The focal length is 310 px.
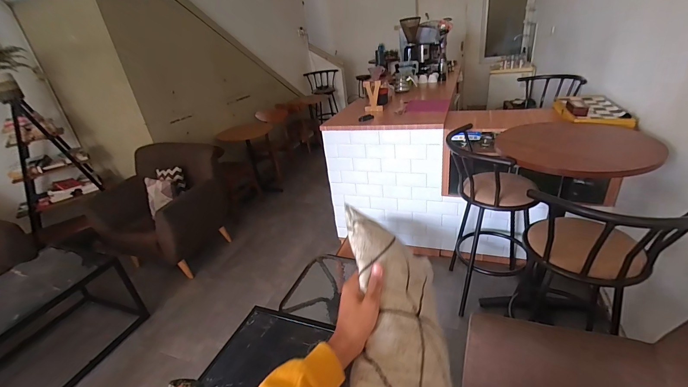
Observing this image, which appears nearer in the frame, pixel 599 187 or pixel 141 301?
pixel 599 187

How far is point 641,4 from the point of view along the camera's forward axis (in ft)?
5.398

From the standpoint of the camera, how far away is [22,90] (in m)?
1.889

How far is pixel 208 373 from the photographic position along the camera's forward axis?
1.153 metres

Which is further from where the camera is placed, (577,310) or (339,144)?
(339,144)

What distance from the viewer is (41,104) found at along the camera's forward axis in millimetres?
2109

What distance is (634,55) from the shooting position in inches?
65.45

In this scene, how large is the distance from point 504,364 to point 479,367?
76 millimetres

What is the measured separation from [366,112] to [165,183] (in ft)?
5.136

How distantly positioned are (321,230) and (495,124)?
149.8cm

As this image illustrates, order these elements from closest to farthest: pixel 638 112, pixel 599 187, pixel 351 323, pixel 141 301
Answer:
pixel 351 323
pixel 638 112
pixel 599 187
pixel 141 301

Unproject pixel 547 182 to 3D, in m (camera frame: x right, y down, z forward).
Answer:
(0.947, -0.053, 1.463)

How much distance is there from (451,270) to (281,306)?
4.035 ft

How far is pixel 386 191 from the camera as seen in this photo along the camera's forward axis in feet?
7.051

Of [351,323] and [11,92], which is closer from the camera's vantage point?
[351,323]

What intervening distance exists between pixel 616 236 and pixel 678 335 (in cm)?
29.3

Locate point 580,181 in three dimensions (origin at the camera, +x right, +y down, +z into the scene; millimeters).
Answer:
(1361, -71, 1810)

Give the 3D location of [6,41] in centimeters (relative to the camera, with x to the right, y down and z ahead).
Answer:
(-197.3, -89.1, 183.8)

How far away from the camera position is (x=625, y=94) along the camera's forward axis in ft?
5.534

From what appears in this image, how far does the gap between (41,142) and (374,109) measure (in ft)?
7.392

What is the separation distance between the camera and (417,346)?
0.466 m

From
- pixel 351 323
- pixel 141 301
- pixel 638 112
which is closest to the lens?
pixel 351 323

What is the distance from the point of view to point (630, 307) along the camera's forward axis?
135.9 cm
